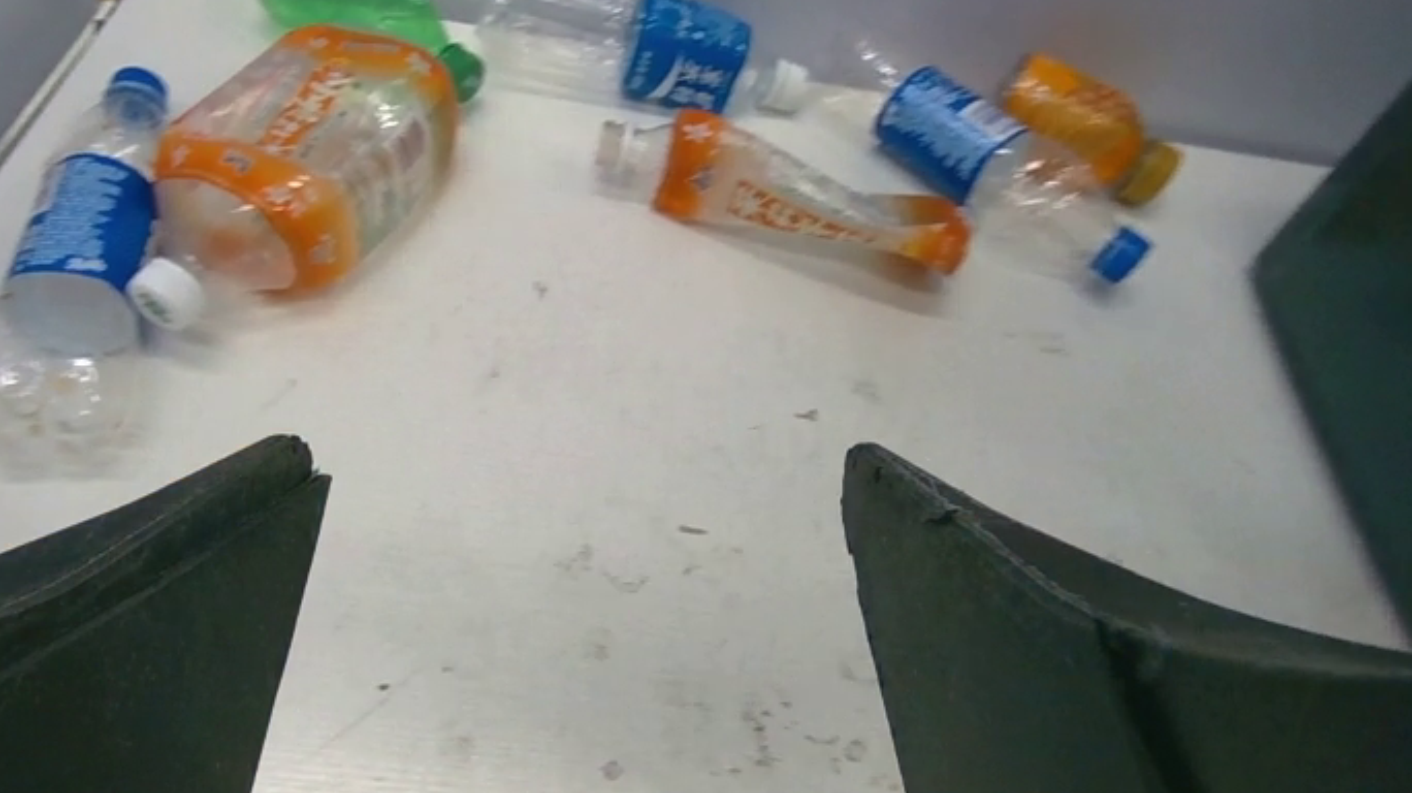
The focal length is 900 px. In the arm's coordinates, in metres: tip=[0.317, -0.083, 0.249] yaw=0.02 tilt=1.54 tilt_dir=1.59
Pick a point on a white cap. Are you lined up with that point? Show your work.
White cap: pixel (164, 288)
Spot straight below the gripper: (509, 784)
Error right in the image ≈ -0.169 m
Error up in the image ≈ 0.183 m
Image right, in the arm's axes = (cos(yaw), sin(yaw)) = (cos(0.02), sin(0.02)) = (1.000, 0.020)
Image up, in the arm's axes = (-sin(yaw), cos(yaw)) = (-0.020, 1.000)
Move = error right * image right + error up * image up = -0.169 * (1.000, 0.020) + 0.183 * (-0.020, 1.000) = (-0.173, 0.180) m
Goal = tip + move = (0.317, -0.083) + (-0.173, 0.180) = (0.144, 0.097) m
Distance to move = sqrt((-0.173)^2 + 0.180^2) = 0.250 m
Lined up (within 0.02 m)? 0.250 >= 0.02, so no
